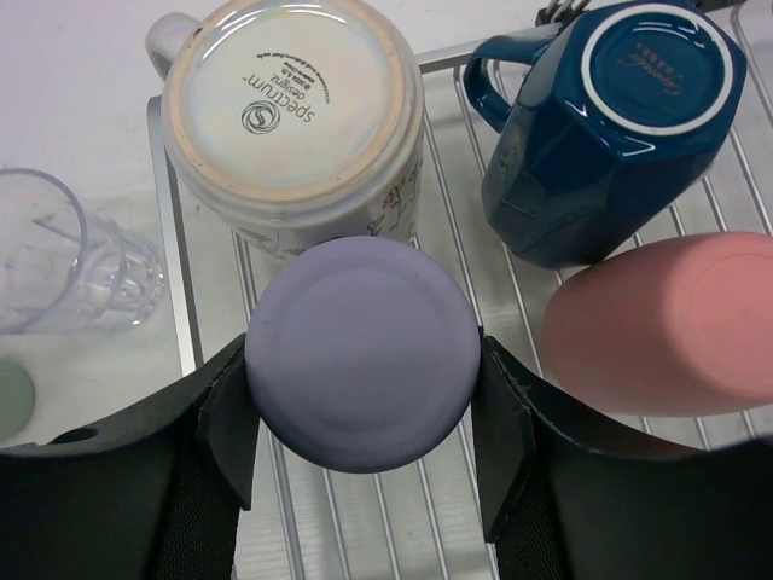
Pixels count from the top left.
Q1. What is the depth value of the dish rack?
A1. approximately 274 mm

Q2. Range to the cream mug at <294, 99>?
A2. approximately 147 mm

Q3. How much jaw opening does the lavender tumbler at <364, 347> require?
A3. approximately 58 mm

